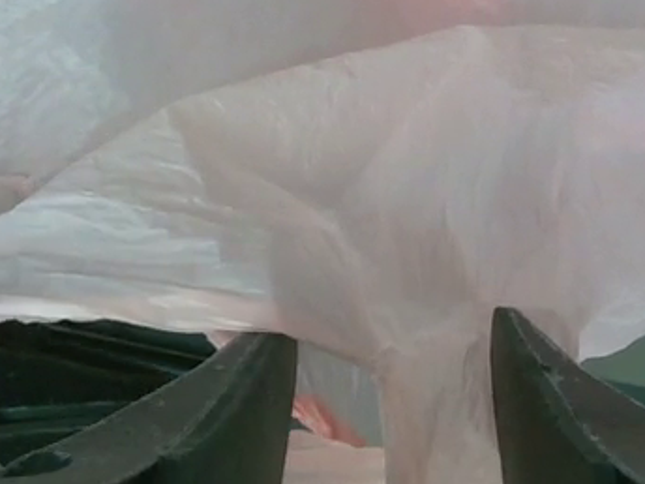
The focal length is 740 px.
direct distance the spot at (537, 336)–the spot at (321, 162) (inches) ... 2.6
lens-to-spot at (19, 357) distance (inches) ... 7.4
estimated depth of the spot at (282, 351) (inches) ... 5.1
the spot at (640, 453) z distance from camera (inches) ... 3.1
nearer the camera, the spot at (537, 336) or the spot at (321, 162) ... spot at (537, 336)
estimated depth of the spot at (525, 334) (inches) ... 5.1
the spot at (216, 419) depth (inches) ... 3.6
